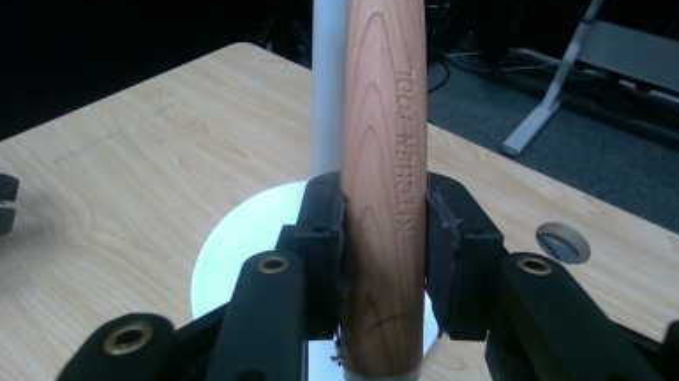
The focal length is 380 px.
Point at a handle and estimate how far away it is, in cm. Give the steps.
Position in the image: (385, 170)
Opposite edges: (341, 185), (425, 185)
Span in pixels = 425 - 341 = 84 px
Physical span ≈ 2.1 cm
Depth = focal length × physical span / span in pixels = 380 × 2.1 / 84 = 9.5 cm
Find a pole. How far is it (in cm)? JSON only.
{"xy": [327, 74], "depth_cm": 30.1}
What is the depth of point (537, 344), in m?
0.06
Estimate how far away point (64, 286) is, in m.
0.31
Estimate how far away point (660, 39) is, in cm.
125.4
